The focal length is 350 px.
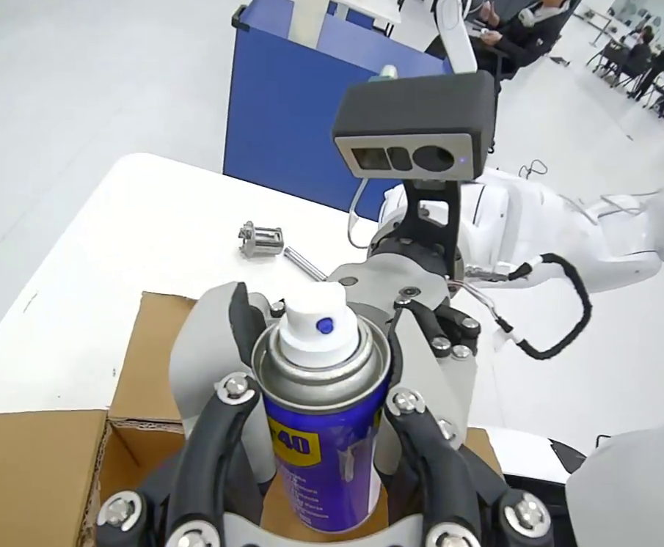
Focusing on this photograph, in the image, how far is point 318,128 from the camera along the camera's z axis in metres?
1.002

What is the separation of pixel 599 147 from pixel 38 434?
4.889 metres

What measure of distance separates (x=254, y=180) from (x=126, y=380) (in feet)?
3.293

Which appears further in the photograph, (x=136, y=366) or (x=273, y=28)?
(x=273, y=28)

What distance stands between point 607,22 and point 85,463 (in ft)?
27.858

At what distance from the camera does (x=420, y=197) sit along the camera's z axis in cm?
22.8

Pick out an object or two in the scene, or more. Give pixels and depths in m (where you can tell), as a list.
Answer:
- can (320, 437)
- rod (306, 264): 0.609 m

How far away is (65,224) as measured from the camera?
4.234 ft

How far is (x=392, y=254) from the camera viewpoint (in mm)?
224

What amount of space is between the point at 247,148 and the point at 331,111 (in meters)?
0.285

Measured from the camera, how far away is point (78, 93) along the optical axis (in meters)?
1.769

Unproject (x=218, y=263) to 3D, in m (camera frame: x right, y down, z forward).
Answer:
(-0.182, -0.016, 0.564)

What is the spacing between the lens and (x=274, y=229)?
0.589 metres

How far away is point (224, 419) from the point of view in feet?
0.262

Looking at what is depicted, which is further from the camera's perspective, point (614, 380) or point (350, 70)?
point (614, 380)

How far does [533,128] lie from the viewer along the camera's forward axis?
3.473 meters

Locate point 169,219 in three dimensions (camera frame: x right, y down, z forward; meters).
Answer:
(-0.270, -0.090, 0.587)

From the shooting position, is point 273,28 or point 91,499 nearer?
point 91,499
